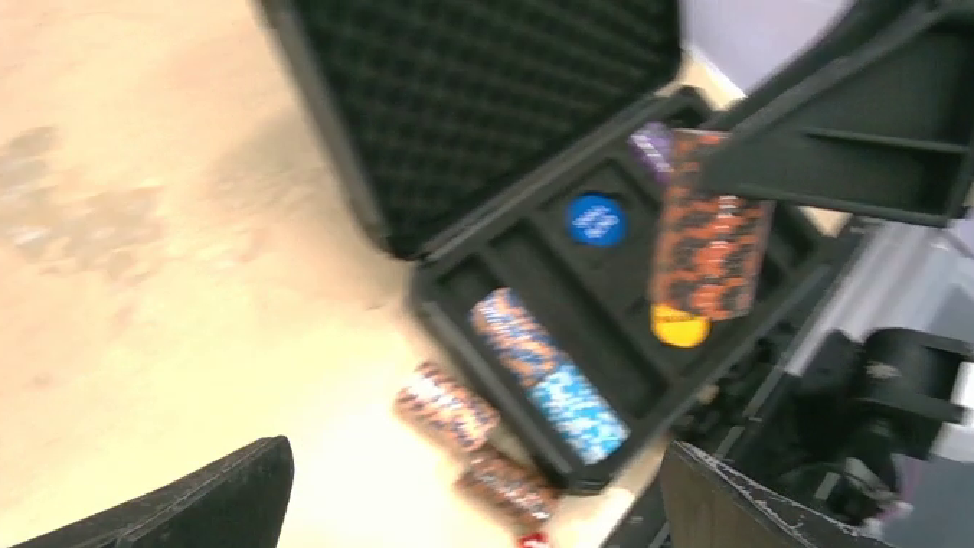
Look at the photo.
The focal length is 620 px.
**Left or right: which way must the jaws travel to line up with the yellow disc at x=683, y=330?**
Right

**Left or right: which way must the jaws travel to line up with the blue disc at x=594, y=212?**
Right

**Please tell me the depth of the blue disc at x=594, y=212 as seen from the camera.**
52.1 cm

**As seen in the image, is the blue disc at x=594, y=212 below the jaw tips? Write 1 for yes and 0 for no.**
0

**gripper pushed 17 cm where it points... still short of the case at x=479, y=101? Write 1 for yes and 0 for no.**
1

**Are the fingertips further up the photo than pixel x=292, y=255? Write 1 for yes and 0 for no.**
0

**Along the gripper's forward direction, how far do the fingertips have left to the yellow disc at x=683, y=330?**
27.2 cm

